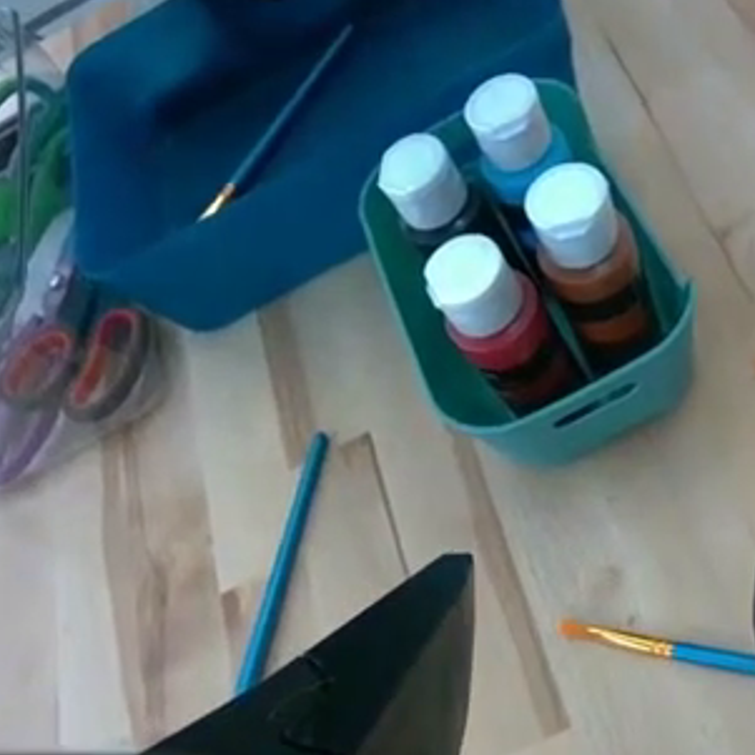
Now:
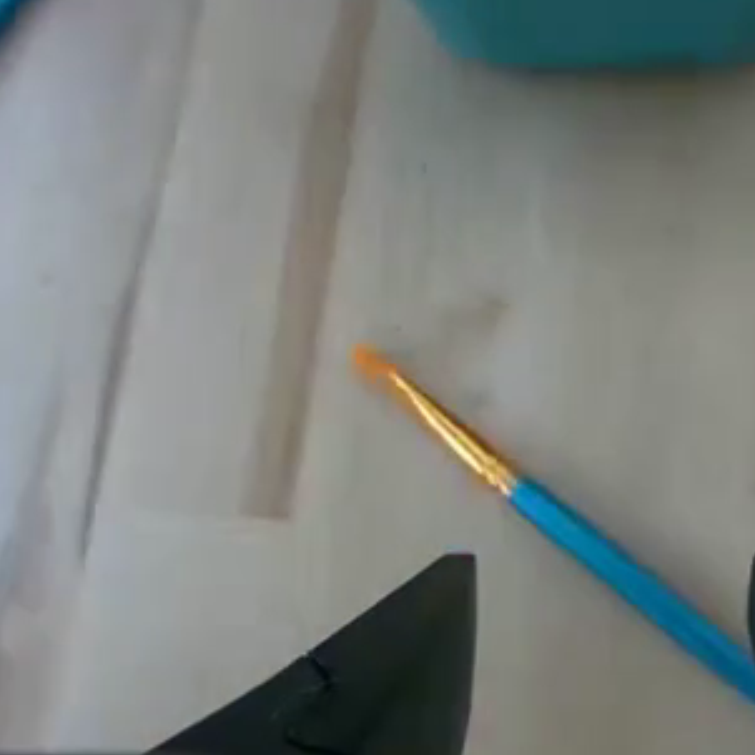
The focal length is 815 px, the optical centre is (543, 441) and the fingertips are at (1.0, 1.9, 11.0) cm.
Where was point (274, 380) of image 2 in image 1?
[524, 660]
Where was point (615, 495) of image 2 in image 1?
[723, 628]
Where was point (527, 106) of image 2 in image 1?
[577, 476]
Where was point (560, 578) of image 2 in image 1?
[723, 686]
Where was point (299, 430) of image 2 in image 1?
[550, 677]
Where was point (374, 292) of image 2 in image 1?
[552, 594]
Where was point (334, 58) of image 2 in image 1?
[471, 495]
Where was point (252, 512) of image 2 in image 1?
[549, 733]
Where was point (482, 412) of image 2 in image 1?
[636, 624]
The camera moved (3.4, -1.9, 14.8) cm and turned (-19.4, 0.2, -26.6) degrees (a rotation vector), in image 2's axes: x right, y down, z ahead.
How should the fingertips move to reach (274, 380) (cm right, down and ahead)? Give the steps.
Match in image 1: (524, 660)
Lens distortion: small
With the camera's turn undone = (524, 660) rotated by (19.4, -0.2, 26.6) degrees = (491, 357)
Disparity in x = 491 - 274 = 217 px
Pixels from centre = 491 - 543 = -52 px
Depth = (focal length * move right - pixels from centre * move ahead) / disparity = (815 * 3.4 - (-52) * 14.8) / 217 = (2771 - (-769.6)) / 217 = 3540.6 / 217 = 16.3 cm
Right of the camera = (x - centre x) * depth / focal length = (274 - 543) * 16.3 / 815 = -5.4 cm
Down from the camera = (y - centre y) * depth / focal length = (380 - 441) * 16.3 / 815 = -1.2 cm
From the fingertips = (right, down, depth) - fingertips = (-5.4, -1.2, 16.3) - (1.0, 1.9, 11.0) = (-6.4, -3.1, 5.3) cm
Is that point where the fingertips would close? no
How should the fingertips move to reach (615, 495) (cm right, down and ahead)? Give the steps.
Match in image 1: (723, 628)
Lens distortion: small
With the camera's turn undone = (723, 628) rotated by (19.4, -0.2, 26.6) degrees = (677, 416)
Disparity in y = 416 - 495 = -79 px
Pixels from centre = 416 - 441 = -25 px
Depth = (focal length * move down - pixels from centre * move ahead) / disparity = (815 * (-1.9) - (-25) * 14.8) / (-79) = (-1548.5 - (-370)) / (-79) = -1178.5 / (-79) = 14.9 cm
Right of the camera = (x - centre x) * depth / focal length = (615 - 543) * 14.9 / 815 = 1.3 cm
Down from the camera = (y - centre y) * depth / focal length = (495 - 441) * 14.9 / 815 = 1.0 cm
From the fingertips = (right, down, depth) - fingertips = (1.3, 1.0, 14.9) - (1.0, 1.9, 11.0) = (0.3, -0.9, 3.9) cm
Is that point where the fingertips would close? no
